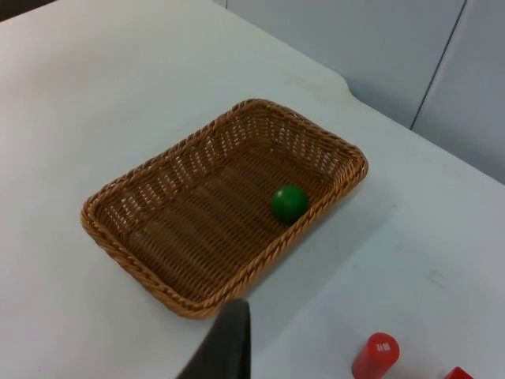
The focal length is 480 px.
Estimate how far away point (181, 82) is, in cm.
75.0
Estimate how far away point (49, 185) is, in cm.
59.7
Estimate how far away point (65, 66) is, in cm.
75.1
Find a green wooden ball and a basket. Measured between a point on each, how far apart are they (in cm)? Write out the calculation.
Green wooden ball: at (289, 200), depth ≈ 54.5 cm
Basket: at (186, 223), depth ≈ 56.4 cm
Offset in the image plane ≈ 12.3 cm
Depth offset = 56.4 − 54.5 = 1.9 cm
Distance = √(offset in the image plane² + depth offset²) = √(12.3² + 1.9²) = 12.4 cm
